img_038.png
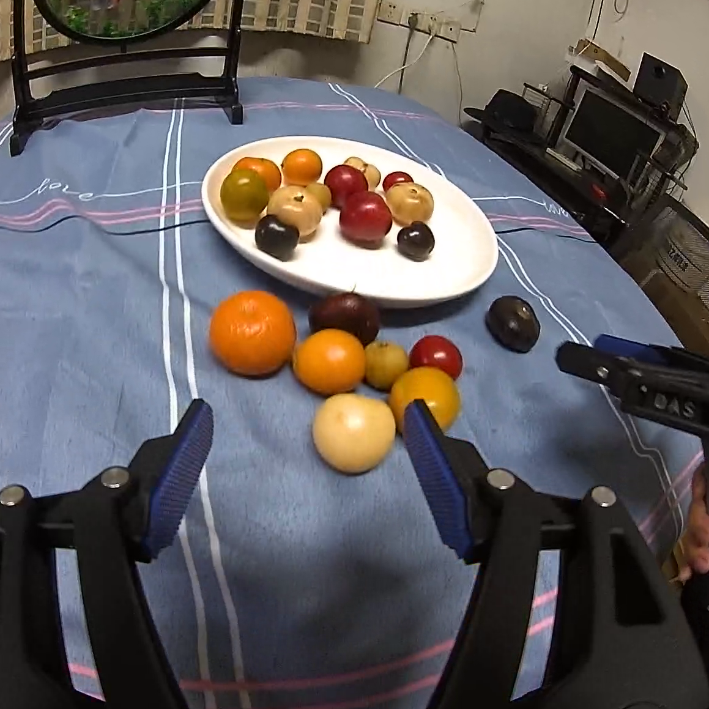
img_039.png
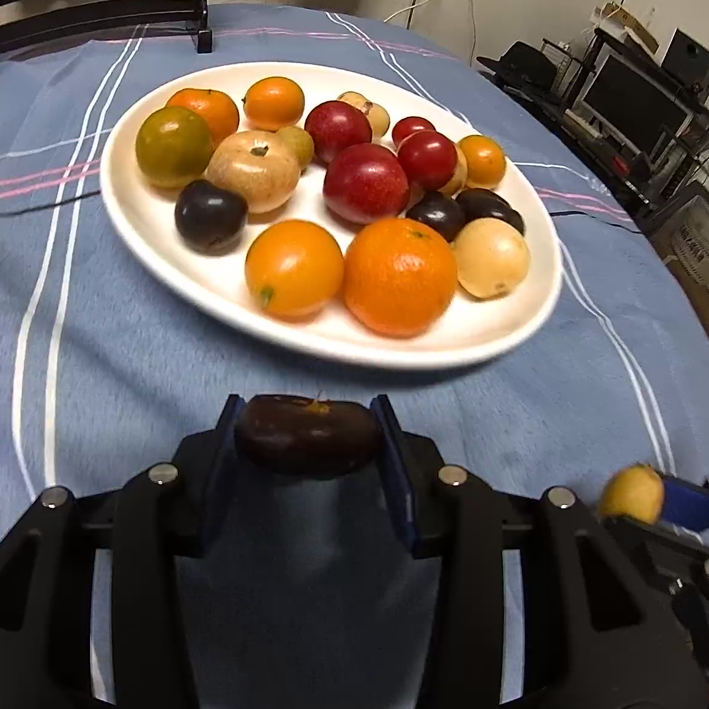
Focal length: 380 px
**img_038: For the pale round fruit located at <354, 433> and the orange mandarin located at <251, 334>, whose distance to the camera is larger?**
The orange mandarin is the more distant one.

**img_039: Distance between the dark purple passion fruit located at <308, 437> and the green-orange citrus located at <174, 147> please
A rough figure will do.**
13 cm

